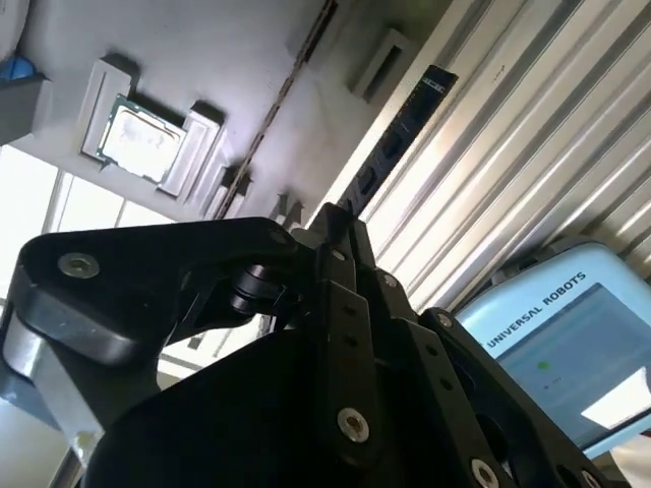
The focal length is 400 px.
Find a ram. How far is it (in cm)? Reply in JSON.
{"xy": [412, 116], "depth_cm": 14.1}
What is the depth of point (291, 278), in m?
0.111
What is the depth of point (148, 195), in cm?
23.5
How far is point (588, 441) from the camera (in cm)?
35.1
